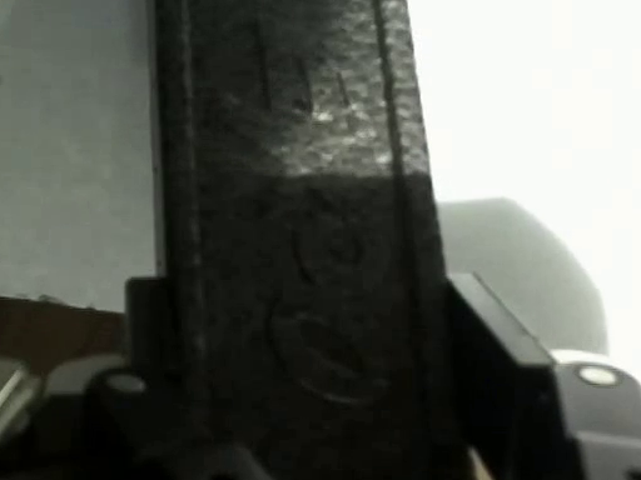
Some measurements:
Guess how far the point at [551, 335] is from the lens. Measure in m. Just the number. 0.239
Under 0.1 metres from the camera, the point at [294, 166]? Reply YES or NO. NO.
Along the viewing direction, how far away is the point at [394, 413]? Measure in m. Just the number. 0.154
camera distance: the point at [612, 434] less than the point at [362, 289]? Reply YES or NO. YES.
